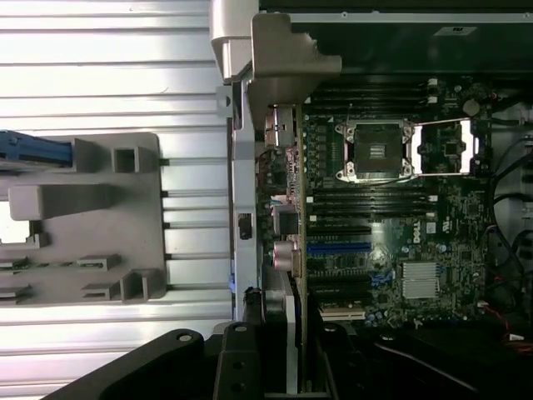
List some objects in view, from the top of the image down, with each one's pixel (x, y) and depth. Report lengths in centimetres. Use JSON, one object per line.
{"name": "blue plastic part", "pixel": [15, 147], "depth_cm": 27.8}
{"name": "blue plastic part", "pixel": [325, 248], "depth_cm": 39.9}
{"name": "blue plastic part", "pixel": [377, 279], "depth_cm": 39.5}
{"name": "silver heatsink", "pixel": [420, 280], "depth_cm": 39.9}

